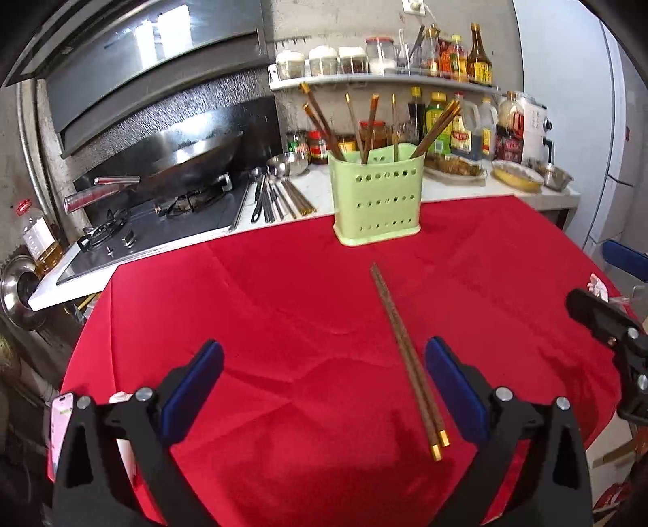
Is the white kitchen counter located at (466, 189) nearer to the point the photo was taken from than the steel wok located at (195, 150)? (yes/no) yes
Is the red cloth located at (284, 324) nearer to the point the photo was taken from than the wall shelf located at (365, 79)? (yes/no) yes
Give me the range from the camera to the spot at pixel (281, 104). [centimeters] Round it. 67 cm
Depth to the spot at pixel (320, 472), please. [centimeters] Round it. 16 cm
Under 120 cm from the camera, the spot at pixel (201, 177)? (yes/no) yes
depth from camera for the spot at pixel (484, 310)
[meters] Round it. 0.26 m
